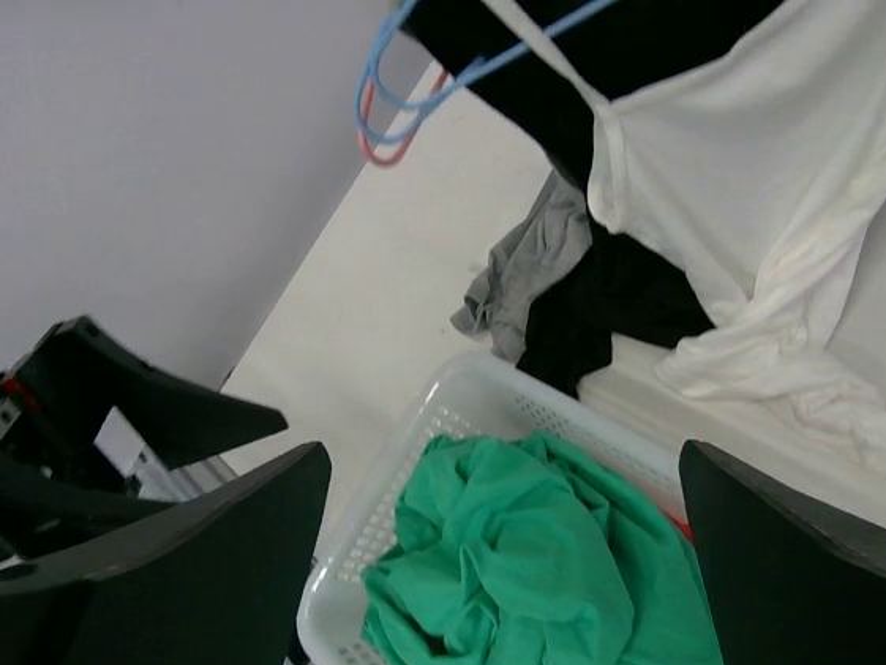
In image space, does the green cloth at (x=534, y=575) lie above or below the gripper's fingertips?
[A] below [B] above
A
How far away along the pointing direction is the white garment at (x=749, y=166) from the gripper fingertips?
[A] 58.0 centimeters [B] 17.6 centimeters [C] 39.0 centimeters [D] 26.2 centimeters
D
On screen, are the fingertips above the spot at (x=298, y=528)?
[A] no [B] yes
B
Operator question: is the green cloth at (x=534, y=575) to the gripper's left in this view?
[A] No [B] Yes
A
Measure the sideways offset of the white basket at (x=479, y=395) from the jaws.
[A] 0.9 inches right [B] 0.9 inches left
B
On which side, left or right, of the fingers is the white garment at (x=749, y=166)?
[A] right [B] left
A
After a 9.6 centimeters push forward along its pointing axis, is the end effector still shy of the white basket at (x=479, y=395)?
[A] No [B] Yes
B
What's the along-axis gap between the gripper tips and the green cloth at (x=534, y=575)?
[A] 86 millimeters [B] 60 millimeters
B
